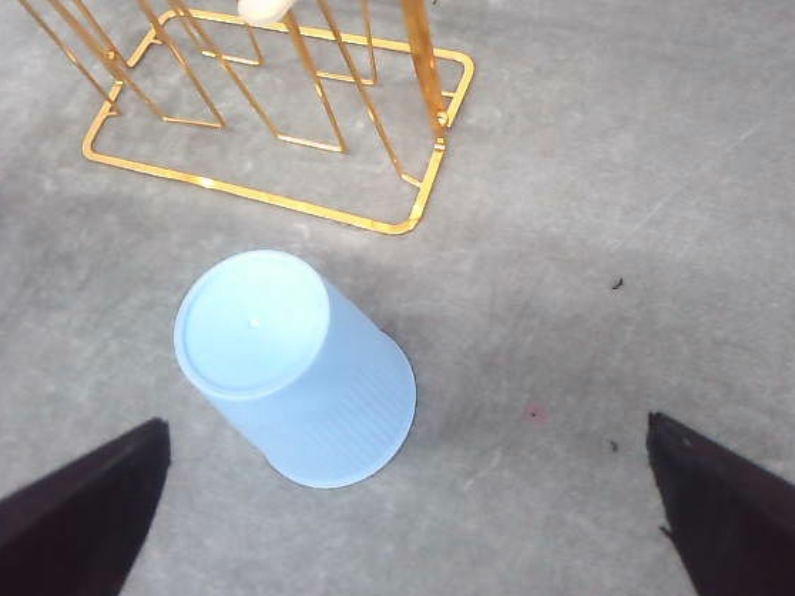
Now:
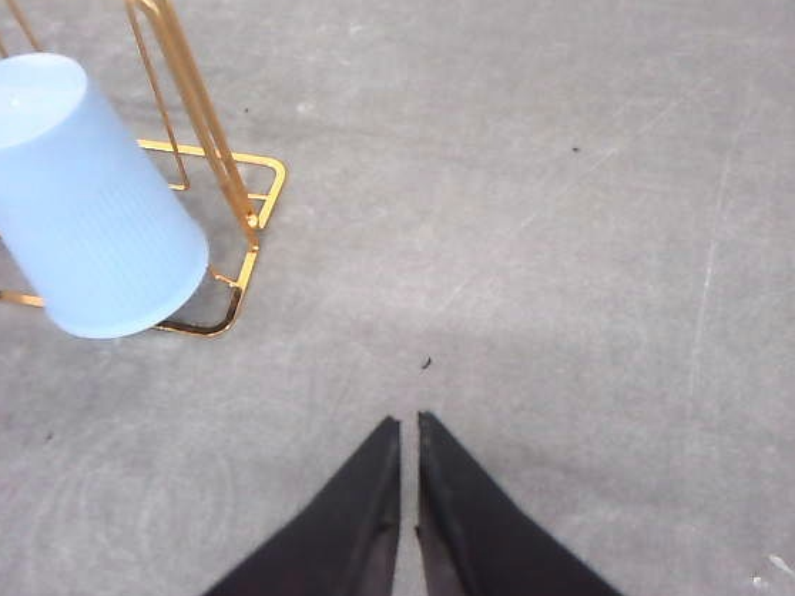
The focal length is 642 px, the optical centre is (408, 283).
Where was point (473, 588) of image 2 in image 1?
on the gripper
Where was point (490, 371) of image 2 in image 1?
[691, 298]
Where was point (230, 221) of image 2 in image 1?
[417, 119]
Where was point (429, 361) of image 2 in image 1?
[621, 282]
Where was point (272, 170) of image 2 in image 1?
[461, 65]
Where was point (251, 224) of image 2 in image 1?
[441, 122]
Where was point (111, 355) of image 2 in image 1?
[302, 248]
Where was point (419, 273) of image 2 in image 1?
[615, 185]
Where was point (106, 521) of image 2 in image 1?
hidden
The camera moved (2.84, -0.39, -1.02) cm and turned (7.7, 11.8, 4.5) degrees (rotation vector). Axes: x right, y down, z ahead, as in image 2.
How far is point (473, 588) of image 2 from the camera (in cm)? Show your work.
Same point in image 1: it moves with the camera, so can't triangulate
Estimated depth ≈ 7.0 cm
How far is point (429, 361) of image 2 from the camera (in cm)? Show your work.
Same point in image 1: (621, 282)
Lens distortion: small
Corrected for the turn = (621, 282) rotated by (-7.7, -11.8, -4.5) degrees = (485, 356)
Disparity in x = 485 - 429 = 56 px
Pixels from centre = 485 - 408 = 77 px
Depth = (focal length · move right - pixels from centre · move ahead) / disparity = (642 · 2.84 - 77 · (-1.02)) / 56 = (1823.28 - (-78.54)) / 56 = 1901.82 / 56 = 34.0 cm
